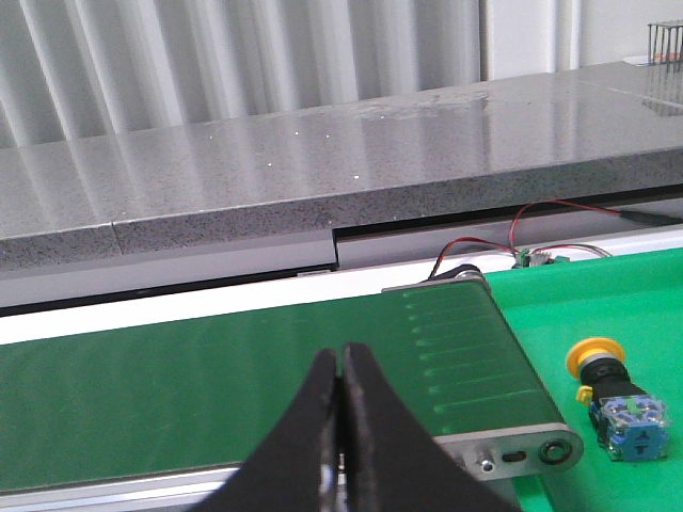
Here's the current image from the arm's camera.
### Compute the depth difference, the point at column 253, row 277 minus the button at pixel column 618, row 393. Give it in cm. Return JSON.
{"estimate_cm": 28.3}

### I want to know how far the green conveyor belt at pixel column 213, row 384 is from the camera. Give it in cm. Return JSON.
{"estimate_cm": 32.5}

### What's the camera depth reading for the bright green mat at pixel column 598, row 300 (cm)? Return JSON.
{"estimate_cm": 46.6}

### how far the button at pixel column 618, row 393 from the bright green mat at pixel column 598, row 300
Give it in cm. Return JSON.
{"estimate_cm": 15.6}

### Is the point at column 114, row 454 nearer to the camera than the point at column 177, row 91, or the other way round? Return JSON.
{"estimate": "point at column 114, row 454"}

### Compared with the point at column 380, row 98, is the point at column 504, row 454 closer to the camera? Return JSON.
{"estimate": true}

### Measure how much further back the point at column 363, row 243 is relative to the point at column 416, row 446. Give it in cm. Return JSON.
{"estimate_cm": 51.6}

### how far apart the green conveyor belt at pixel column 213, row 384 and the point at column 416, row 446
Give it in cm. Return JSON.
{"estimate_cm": 27.1}

